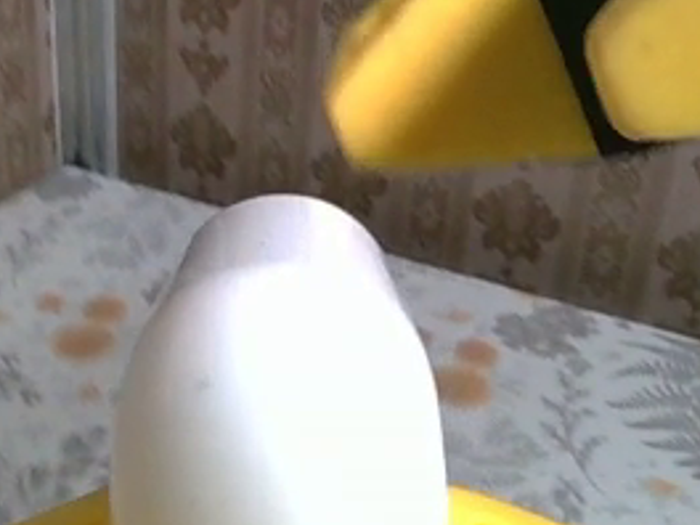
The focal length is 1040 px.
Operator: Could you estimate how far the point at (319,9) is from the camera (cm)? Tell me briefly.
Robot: The point at (319,9) is at a depth of 80.3 centimeters.
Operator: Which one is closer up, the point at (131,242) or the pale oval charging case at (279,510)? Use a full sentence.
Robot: Looking at the point at (131,242) and the pale oval charging case at (279,510), the camera sits closer to the pale oval charging case at (279,510).
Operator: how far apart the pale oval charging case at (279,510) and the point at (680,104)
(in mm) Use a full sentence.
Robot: As the crow flies, the pale oval charging case at (279,510) to the point at (680,104) is 88 millimeters.
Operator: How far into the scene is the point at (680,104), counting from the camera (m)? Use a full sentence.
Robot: The distance between the lens and the point at (680,104) is 0.127 meters.
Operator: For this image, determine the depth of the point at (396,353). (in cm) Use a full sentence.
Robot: The distance from the camera to the point at (396,353) is 6.4 centimeters.
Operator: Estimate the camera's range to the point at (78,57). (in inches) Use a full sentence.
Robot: Seen from the camera, the point at (78,57) lies at a depth of 35.0 inches.
